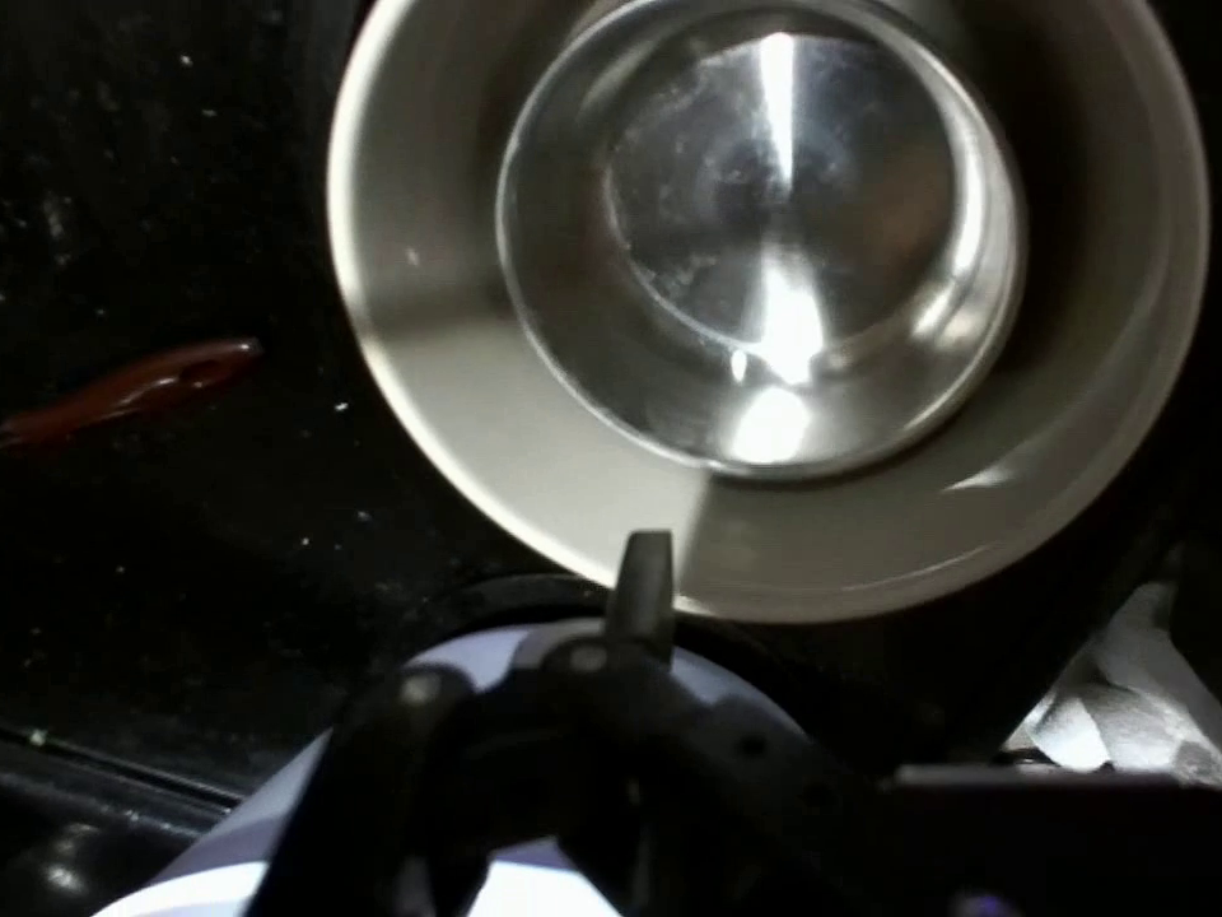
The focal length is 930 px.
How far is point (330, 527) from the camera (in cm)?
35.2
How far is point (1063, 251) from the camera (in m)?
0.241
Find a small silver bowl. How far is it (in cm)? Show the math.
Location: (760, 199)
Edges: (498, 240), (1024, 240)
Apparent size = 1024 - 498 = 526 px
Real size ≈ 13.7 cm
Distance = focal length * real size / apparent size = 930 * 13.7 / 526 = 24.2 cm
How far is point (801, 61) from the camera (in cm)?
23.1
